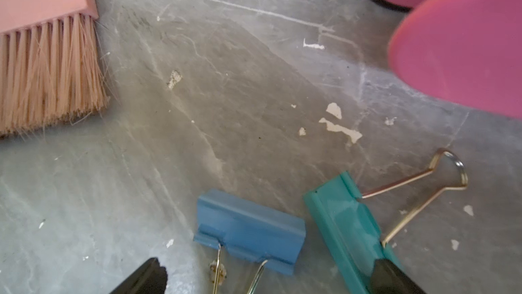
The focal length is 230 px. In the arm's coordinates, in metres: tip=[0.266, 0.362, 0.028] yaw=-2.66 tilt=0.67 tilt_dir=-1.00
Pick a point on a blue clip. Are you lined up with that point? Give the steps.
Blue clip: pixel (248, 243)
Spot straight below the gripper: (267, 260)
Error right in the picture ≈ -0.009 m
Error up in the picture ≈ 0.008 m
Picture right, in the arm's axes = (cos(yaw), sin(yaw)) = (cos(-2.66), sin(-2.66)) = (-0.886, -0.463)
Picture up, in the arm's axes = (-sin(yaw), cos(yaw)) = (0.463, -0.886)
Move = error right × picture right + error up × picture up = -0.009 × (-0.886, -0.463) + 0.008 × (0.463, -0.886) = (0.012, -0.003) m
Goal = tip + move = (0.266, 0.362) + (0.012, -0.003) = (0.278, 0.359) m
Distance to move = √(0.012² + (-0.003)²) = 0.012 m
Lined up (within 0.02 m)? 0.012 < 0.02, so yes
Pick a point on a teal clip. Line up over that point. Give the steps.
Teal clip: pixel (346, 224)
Spot straight below the gripper: (267, 260)
Error right in the picture ≈ 0.037 m
Error up in the picture ≈ 0.017 m
Picture right, in the arm's axes = (cos(yaw), sin(yaw)) = (cos(-2.66), sin(-2.66)) = (-0.886, -0.463)
Picture up, in the arm's axes = (-sin(yaw), cos(yaw)) = (0.463, -0.886)
Move = error right × picture right + error up × picture up = 0.037 × (-0.886, -0.463) + 0.017 × (0.463, -0.886) = (-0.025, -0.032) m
Goal = tip + move = (0.266, 0.362) + (-0.025, -0.032) = (0.241, 0.330) m
Distance to move = √((-0.025)² + (-0.032)²) = 0.041 m
Lined up already (within 0.02 m)? 0.041 ≥ 0.02, so no
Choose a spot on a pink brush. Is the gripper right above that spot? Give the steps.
Pink brush: pixel (10, 52)
Spot straight below the gripper: (267, 260)
Error right in the picture ≈ -0.155 m
Error up in the picture ≈ 0.105 m
Picture right, in the arm's axes = (cos(yaw), sin(yaw)) = (cos(-2.66), sin(-2.66)) = (-0.886, -0.463)
Picture up, in the arm's axes = (-sin(yaw), cos(yaw)) = (0.463, -0.886)
Move = error right × picture right + error up × picture up = -0.155 × (-0.886, -0.463) + 0.105 × (0.463, -0.886) = (0.186, -0.021) m
Goal = tip + move = (0.266, 0.362) + (0.186, -0.021) = (0.452, 0.341) m
Distance to move = √(0.186² + (-0.021)²) = 0.187 m
Lined up (within 0.02 m)? 0.187 ≥ 0.02, so no
